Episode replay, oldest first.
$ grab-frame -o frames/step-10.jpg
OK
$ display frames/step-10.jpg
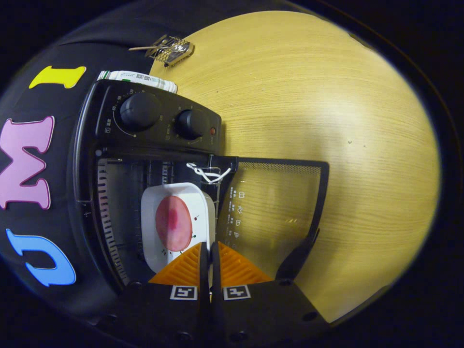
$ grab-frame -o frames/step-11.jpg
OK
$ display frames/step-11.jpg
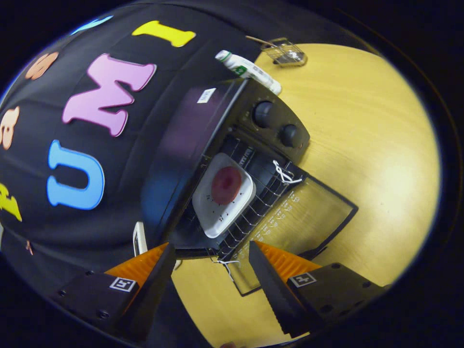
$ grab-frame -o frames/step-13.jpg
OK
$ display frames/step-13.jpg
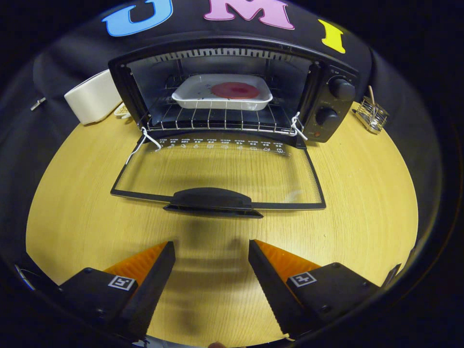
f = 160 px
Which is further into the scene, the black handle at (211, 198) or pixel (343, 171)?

pixel (343, 171)

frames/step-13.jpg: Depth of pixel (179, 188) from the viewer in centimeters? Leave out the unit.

20.9

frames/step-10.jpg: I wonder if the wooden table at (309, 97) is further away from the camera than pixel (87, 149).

Yes

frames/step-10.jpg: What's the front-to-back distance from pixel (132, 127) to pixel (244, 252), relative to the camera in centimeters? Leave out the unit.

11.1

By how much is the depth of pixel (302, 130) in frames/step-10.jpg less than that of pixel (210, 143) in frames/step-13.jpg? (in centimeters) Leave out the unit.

7.9

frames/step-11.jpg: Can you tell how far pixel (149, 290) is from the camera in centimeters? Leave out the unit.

5.8

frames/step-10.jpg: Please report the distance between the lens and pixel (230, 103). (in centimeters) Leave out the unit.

23.6

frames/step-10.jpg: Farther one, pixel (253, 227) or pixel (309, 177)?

pixel (253, 227)

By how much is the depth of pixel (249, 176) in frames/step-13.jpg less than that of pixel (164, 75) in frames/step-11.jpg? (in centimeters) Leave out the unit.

24.8

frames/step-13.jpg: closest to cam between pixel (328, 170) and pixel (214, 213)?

pixel (214, 213)

